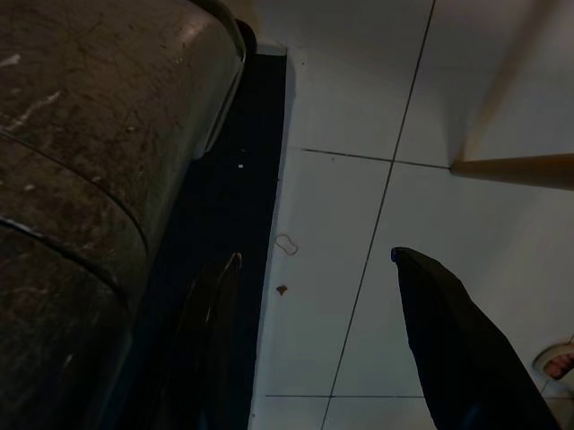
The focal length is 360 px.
> the depth at pixel 266,381?
around 831 mm
> Please tell me whether pixel 275,343 or pixel 401,60 is farther from the camera.
pixel 275,343
> Pixel 353,202 is how far from the camera?
around 680 mm
> Relative to the camera, is pixel 260,256 nearer than pixel 538,338? Return a boolean.
true
> Compute the depth of pixel 288,167 in camera coordinates.
around 650 mm
> Q: distance between pixel 538,338 and pixel 260,256?
around 671 mm
